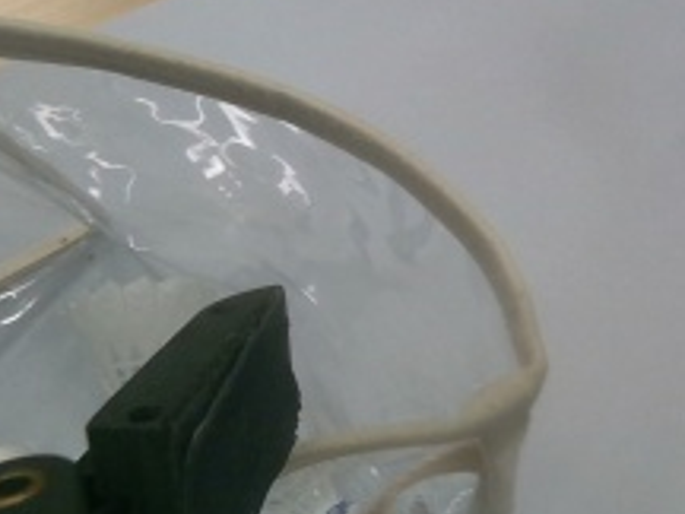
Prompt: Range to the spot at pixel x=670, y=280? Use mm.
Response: 401 millimeters

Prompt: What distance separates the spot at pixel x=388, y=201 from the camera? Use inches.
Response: 15.9 inches

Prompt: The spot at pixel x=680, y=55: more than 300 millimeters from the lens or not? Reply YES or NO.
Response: YES

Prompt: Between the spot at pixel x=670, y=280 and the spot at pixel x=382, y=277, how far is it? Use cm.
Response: 18.3 centimeters

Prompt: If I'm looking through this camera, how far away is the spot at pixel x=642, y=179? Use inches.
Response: 17.4 inches

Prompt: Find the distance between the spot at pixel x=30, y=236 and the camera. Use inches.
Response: 14.3 inches

